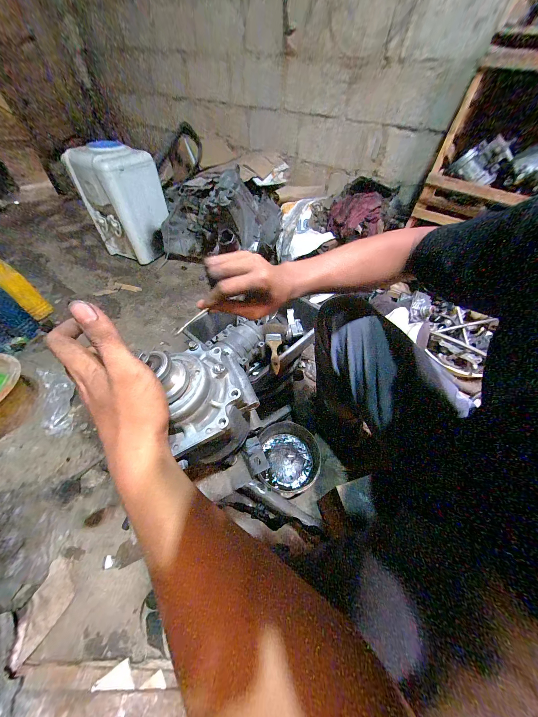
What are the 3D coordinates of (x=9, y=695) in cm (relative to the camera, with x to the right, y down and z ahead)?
(-44.8, 58.1, 39.0)

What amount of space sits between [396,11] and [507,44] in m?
0.46

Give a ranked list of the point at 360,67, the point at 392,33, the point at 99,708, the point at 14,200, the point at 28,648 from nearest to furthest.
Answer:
the point at 99,708 → the point at 28,648 → the point at 392,33 → the point at 360,67 → the point at 14,200

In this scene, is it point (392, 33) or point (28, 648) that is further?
point (392, 33)

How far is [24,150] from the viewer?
1.61 m

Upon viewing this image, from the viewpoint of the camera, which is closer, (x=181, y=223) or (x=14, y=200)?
(x=181, y=223)

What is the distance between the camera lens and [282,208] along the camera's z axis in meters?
1.27

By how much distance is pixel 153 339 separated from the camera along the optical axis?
97.9 cm

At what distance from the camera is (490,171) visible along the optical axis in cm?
77.1

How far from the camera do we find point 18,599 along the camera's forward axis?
0.49 meters

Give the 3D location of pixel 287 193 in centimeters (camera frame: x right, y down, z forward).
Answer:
(10.8, -96.5, 132.0)

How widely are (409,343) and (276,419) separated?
42.6cm

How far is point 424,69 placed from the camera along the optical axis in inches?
34.96

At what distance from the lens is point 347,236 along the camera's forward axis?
1.09m

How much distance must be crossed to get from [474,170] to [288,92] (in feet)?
3.66

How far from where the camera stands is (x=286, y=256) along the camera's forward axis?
1090mm

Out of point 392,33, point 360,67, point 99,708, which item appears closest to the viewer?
point 99,708

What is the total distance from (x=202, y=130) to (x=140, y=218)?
62.8 cm

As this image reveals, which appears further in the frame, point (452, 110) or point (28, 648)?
point (452, 110)

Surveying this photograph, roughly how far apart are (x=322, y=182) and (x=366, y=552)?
1.74 m

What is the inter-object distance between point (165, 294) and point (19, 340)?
2.071ft

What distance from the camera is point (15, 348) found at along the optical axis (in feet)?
3.12

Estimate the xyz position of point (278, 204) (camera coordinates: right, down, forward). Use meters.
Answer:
(0.050, -0.862, 1.264)
